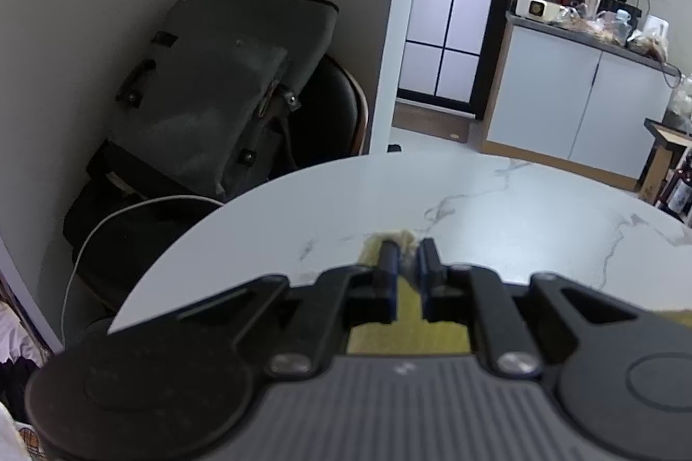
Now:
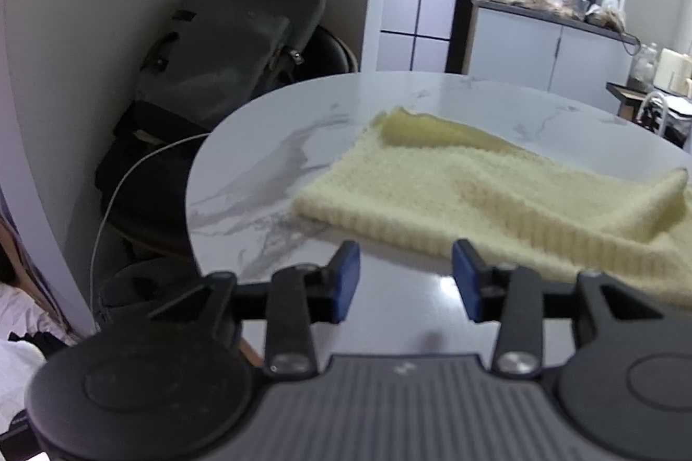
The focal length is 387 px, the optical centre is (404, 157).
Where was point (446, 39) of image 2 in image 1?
[476, 54]
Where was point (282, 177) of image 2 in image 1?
hidden
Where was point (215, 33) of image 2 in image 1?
[196, 65]
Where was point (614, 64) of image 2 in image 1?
[653, 96]
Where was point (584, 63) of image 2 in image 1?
[622, 93]
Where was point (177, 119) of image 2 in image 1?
[150, 170]
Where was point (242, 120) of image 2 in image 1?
[169, 280]
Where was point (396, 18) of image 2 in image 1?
[424, 28]
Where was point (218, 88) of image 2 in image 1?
[196, 137]
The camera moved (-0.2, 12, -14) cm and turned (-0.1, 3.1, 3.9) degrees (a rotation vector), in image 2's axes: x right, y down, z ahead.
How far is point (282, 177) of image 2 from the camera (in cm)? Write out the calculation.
Same point in image 1: hidden, so can't triangulate
Depth ≈ 25.1 cm
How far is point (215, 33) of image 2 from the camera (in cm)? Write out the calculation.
Same point in image 1: (196, 65)
Lens distortion: too large to triangulate
Depth ≈ 67.3 cm
